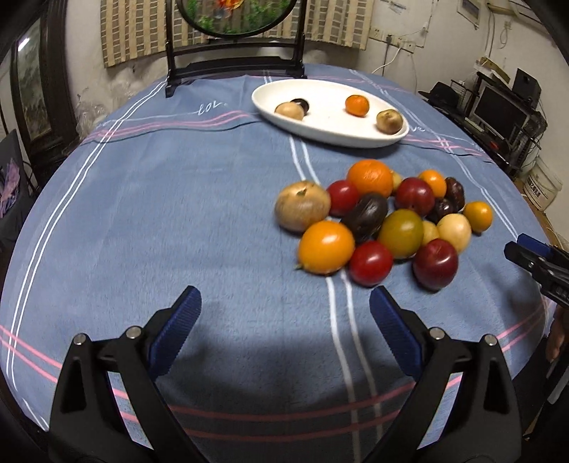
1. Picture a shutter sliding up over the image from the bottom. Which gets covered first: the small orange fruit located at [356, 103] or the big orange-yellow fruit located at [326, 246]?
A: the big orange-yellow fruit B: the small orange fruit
A: the big orange-yellow fruit
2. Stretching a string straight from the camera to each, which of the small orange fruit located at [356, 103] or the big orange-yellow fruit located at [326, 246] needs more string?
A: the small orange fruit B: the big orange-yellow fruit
A: the small orange fruit
